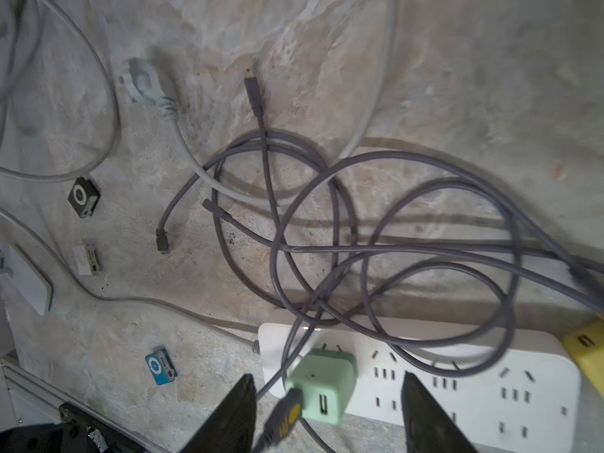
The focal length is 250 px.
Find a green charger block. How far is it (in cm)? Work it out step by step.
Location: (324, 373)
Opposite edges: (287, 378), (353, 391)
Apparent span = √((353 − 287)² + (391 − 378)²) = 67 px
Physical span ≈ 5.0 cm
Depth = focal length × physical span ÷ apparent span = 250 × 5.0 ÷ 67 = 18.7 cm
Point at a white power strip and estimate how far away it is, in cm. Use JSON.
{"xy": [510, 406], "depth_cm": 17.0}
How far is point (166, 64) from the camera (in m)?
0.249
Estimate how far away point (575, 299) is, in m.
0.159
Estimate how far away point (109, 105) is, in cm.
28.6
